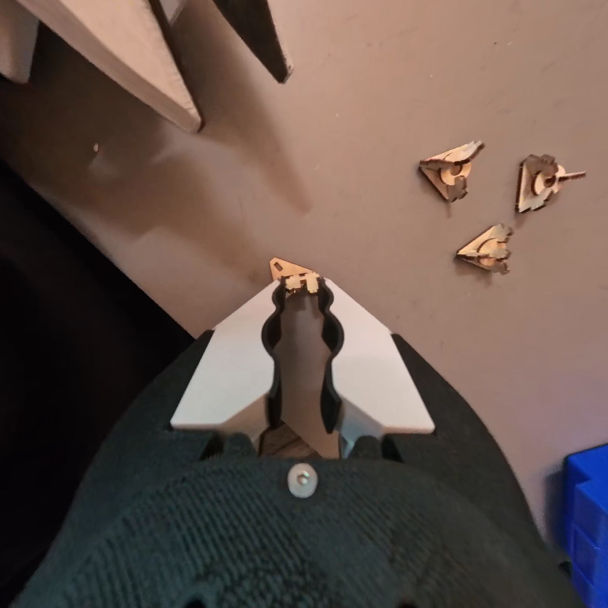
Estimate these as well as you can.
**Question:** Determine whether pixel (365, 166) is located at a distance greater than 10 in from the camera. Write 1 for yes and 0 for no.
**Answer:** 0

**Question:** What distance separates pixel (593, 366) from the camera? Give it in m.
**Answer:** Approximately 0.217 m.

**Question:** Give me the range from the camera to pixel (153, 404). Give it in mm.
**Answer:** Roughly 68 mm from the viewpoint.

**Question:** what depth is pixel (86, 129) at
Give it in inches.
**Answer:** Maybe 5.4 in.

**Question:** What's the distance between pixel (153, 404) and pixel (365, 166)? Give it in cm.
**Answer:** Close to 15.6 cm.

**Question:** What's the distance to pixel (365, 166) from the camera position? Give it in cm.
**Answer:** About 15.1 cm.

